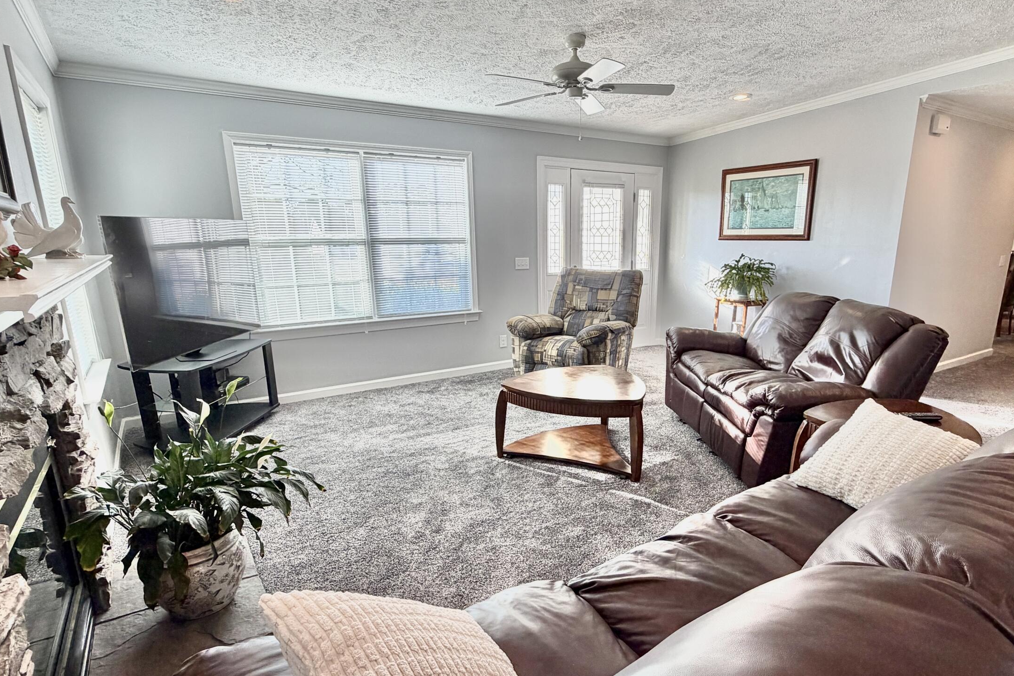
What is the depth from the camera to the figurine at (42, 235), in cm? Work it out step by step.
Edge pixels: (12, 226), (82, 226)
Real size parallel to the image plane ≈ 22.0 cm
Size in pixels = 82 − 12 = 70 px
Focal length ≈ 570 px
Distance = focal length × real size ÷ size in pixels = 570 × 22.0 ÷ 70 = 179.1 cm
